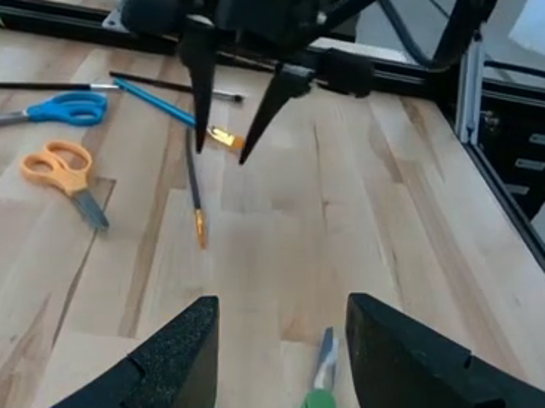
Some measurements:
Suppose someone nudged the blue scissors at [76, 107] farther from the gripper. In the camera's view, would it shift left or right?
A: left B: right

A: left

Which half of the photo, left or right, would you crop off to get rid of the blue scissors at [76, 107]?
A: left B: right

A: left

